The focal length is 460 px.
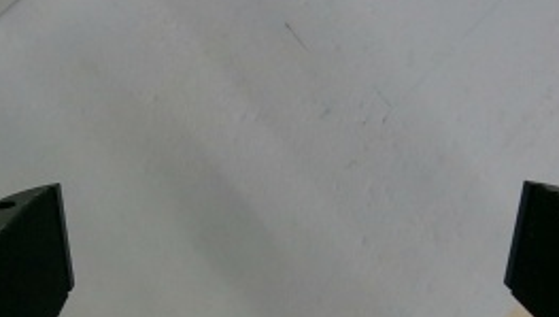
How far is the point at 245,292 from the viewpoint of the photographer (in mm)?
214

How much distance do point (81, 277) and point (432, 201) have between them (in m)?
0.17

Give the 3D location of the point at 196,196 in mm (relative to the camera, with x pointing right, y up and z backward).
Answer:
(-38, -18, -209)

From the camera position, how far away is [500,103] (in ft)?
0.81

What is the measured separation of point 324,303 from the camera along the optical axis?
22.3 centimetres

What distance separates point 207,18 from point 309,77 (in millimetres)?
55

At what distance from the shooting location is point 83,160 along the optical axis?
0.648 ft

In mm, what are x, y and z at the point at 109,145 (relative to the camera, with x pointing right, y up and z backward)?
(-76, 6, -200)

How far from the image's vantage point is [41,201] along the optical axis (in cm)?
8.4

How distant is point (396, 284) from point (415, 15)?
0.13 meters

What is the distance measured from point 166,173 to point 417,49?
0.448ft

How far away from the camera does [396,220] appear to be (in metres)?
0.23

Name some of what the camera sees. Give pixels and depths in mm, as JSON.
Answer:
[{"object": "white mat", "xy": [266, 128], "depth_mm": 218}]

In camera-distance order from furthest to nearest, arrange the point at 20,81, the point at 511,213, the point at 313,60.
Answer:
the point at 511,213
the point at 313,60
the point at 20,81

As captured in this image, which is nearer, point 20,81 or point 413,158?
point 20,81

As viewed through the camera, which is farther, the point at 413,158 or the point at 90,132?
the point at 413,158

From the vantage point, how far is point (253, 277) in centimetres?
21.5

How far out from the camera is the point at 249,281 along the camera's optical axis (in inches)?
8.45
